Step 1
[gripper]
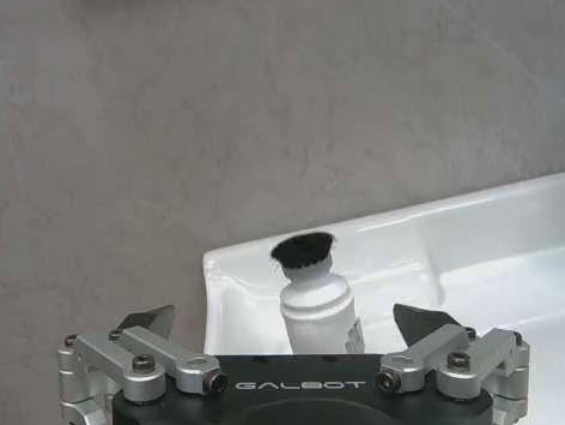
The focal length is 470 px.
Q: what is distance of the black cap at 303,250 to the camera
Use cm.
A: 25.4
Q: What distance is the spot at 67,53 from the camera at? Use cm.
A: 41.1
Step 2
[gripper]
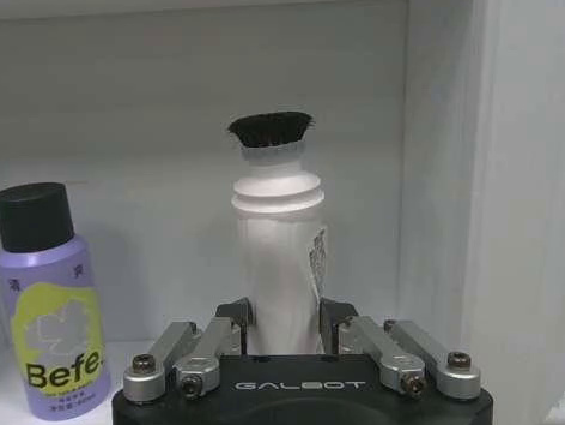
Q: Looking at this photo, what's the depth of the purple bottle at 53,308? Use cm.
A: 20.8
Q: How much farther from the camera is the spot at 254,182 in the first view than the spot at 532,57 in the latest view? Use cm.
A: 29.5
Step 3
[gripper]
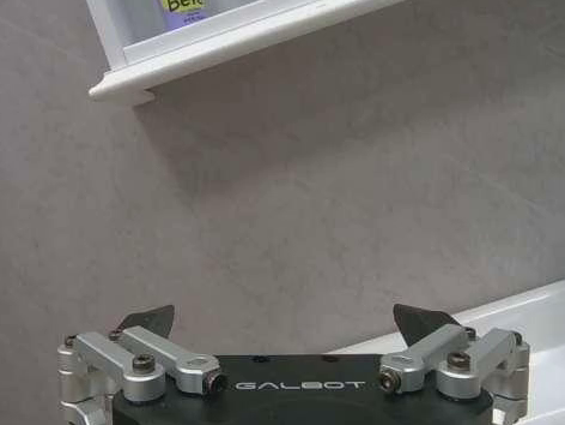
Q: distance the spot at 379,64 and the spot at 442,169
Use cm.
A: 10.7
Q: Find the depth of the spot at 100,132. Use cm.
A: 39.9
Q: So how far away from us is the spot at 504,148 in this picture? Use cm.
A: 42.0
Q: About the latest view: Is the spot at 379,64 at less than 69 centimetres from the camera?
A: Yes
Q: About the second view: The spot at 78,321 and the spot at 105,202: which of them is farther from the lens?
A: spot at 105,202
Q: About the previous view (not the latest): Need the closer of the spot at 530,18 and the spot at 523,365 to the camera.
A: spot at 530,18
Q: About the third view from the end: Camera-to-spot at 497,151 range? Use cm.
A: 47.3
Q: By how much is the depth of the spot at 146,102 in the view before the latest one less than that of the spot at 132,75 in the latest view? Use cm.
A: 6.4
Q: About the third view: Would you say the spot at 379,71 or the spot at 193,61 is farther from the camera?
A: spot at 379,71
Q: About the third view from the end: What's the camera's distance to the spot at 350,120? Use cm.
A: 45.0
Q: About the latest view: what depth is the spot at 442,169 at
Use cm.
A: 42.1
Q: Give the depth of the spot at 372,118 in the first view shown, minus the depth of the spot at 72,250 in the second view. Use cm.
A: 24.1
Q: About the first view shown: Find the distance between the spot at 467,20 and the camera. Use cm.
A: 42.9
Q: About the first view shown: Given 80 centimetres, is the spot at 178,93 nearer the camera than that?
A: Yes
